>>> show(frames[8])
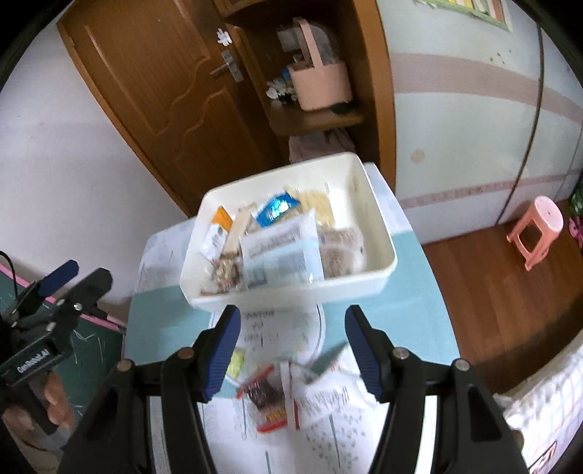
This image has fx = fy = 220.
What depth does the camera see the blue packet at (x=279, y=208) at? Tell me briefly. Close to 0.367 m.
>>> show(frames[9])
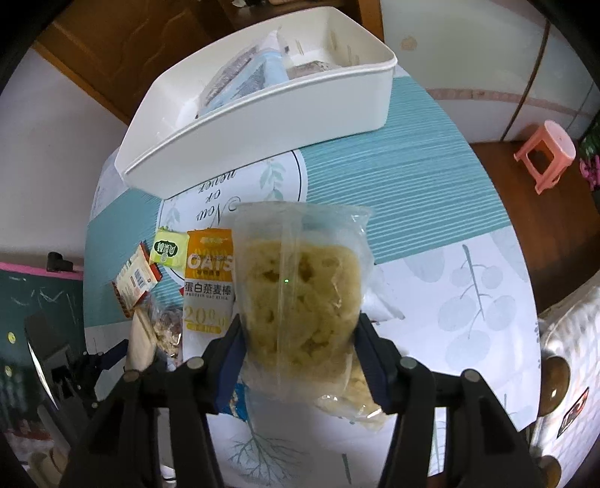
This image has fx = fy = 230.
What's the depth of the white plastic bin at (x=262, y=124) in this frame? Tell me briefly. It's about 0.171 m away.
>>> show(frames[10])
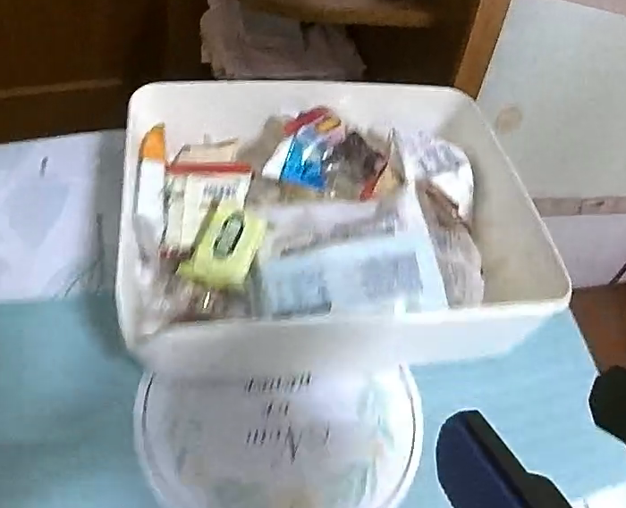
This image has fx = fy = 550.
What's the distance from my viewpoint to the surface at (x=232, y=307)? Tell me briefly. It's about 0.376 m away.
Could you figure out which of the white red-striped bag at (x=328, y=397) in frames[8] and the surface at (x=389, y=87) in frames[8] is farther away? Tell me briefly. My answer is the surface at (x=389, y=87) in frames[8].
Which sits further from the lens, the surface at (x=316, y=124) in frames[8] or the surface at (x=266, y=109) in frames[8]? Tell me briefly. The surface at (x=266, y=109) in frames[8] is further away.
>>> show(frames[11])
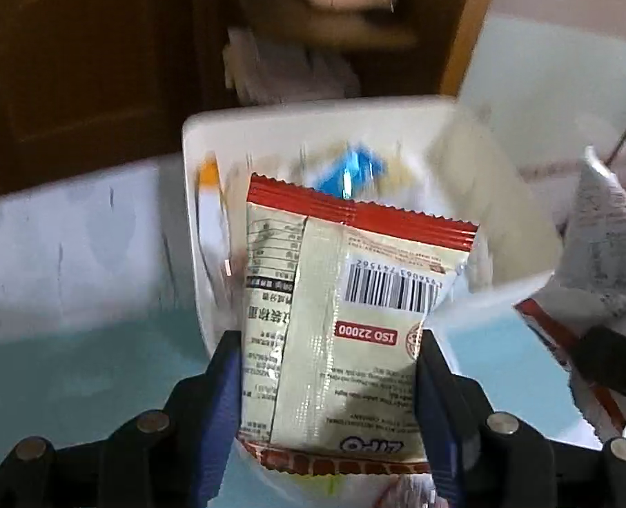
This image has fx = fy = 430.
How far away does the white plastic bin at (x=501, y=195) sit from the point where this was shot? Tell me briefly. Approximately 0.404 m.
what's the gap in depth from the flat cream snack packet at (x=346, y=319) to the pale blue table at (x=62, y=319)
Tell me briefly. Approximately 0.238 m.
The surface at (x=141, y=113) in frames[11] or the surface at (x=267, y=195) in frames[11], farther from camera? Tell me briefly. It would be the surface at (x=141, y=113) in frames[11].
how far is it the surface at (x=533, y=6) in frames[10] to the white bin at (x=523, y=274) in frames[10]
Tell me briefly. My estimate is 0.482 m.
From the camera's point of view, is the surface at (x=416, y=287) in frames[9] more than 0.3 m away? No.
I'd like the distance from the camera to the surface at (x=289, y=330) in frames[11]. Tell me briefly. Depth: 0.106 m.
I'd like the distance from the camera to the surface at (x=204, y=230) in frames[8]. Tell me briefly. It's roughly 0.398 m from the lens.
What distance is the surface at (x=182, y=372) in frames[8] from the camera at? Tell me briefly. Roughly 0.063 m from the viewpoint.
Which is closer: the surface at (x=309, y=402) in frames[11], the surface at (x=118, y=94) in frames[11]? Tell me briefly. The surface at (x=309, y=402) in frames[11] is closest.
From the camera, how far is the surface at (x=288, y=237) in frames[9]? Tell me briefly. Depth: 0.098 m.
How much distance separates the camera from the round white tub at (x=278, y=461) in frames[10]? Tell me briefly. It's 0.343 m away.
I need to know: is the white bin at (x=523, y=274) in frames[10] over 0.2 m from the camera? Yes.
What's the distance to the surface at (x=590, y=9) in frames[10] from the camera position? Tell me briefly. Looks like 0.727 m.
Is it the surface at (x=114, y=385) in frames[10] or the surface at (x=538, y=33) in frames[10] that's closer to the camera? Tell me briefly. Pretty sure it's the surface at (x=114, y=385) in frames[10].
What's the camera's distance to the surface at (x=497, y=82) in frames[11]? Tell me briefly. Roughly 0.702 m.
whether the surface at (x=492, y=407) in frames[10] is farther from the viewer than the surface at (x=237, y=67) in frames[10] No.
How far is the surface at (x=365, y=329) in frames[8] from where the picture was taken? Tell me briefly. Close to 0.089 m.
